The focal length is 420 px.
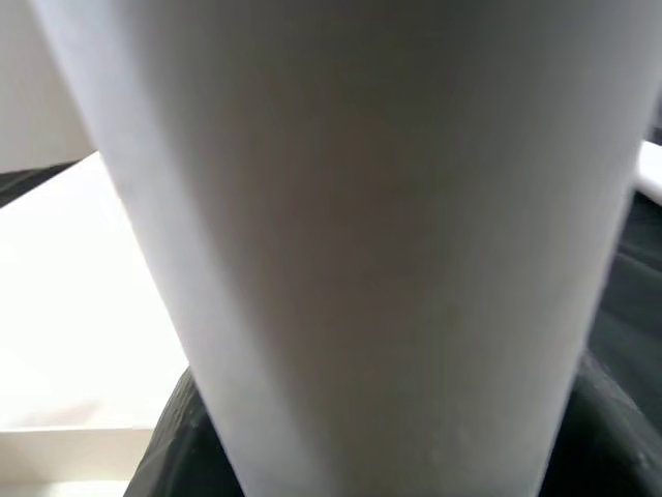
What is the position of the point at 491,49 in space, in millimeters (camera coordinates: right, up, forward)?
(15, 18, 40)

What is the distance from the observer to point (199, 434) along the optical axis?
61mm

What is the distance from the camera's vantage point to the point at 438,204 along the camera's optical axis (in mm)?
45

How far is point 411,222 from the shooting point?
45mm

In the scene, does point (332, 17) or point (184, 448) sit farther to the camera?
point (184, 448)

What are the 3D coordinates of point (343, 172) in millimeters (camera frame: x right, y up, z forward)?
(1, 7, 43)

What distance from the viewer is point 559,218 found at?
0.160 ft

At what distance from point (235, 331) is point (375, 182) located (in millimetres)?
27

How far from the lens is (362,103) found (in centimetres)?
4.1

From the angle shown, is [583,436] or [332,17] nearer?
[332,17]

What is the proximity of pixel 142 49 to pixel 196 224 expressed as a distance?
0.063 ft

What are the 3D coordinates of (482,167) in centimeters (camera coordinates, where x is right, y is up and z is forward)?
(1.6, 0.8, 4.4)

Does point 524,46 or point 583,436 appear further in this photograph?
point 583,436

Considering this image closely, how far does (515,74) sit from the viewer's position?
0.041m

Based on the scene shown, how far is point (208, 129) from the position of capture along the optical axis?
1.74 inches

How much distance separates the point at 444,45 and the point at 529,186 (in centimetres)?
1.8

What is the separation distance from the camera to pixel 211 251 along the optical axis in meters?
0.050

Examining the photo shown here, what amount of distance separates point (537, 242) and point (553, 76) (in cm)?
1.8

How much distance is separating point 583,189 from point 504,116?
0.015m

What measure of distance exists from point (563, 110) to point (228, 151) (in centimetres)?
3.5

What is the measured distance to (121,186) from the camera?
2.18 inches
